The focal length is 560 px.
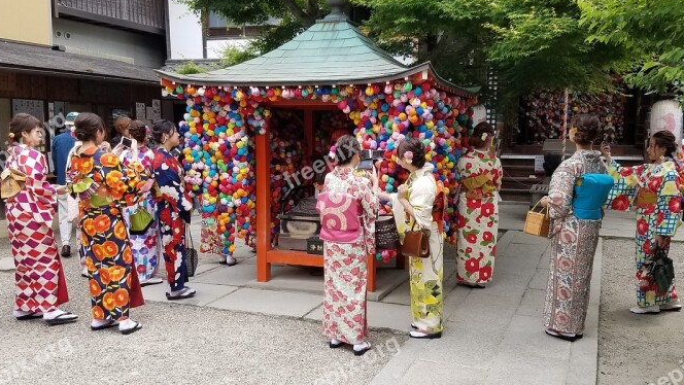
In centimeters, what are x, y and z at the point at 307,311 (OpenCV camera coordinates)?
(-35, 120, 573)

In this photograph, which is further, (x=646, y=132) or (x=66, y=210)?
(x=646, y=132)

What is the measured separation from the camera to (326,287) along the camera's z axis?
15.7 ft

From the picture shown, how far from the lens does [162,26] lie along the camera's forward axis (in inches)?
612

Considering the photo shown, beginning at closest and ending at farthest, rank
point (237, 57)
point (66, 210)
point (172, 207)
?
point (172, 207), point (66, 210), point (237, 57)

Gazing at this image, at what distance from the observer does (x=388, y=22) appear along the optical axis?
26.6 ft

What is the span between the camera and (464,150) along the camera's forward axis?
6658 mm

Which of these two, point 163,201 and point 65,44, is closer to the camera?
point 163,201

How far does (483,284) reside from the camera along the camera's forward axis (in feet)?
21.4

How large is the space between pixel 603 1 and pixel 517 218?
6.85 meters

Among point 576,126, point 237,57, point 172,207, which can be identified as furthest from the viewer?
point 237,57

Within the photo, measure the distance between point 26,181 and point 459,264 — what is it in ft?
15.1

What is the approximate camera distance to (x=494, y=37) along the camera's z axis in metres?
7.96

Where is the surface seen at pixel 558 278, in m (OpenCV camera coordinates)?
(1.88, 0.75, 4.81)

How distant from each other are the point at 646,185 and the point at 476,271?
2043 mm

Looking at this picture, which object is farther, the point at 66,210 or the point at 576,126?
the point at 66,210

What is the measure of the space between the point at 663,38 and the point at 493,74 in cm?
511

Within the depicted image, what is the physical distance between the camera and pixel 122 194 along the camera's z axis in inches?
200

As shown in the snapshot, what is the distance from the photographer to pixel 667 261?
5.36 m

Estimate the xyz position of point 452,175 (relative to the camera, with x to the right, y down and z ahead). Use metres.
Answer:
(1.26, -0.19, 6.36)

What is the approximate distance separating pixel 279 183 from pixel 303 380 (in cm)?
356

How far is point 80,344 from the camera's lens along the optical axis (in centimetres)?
499

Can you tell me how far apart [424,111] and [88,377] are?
11.7 ft
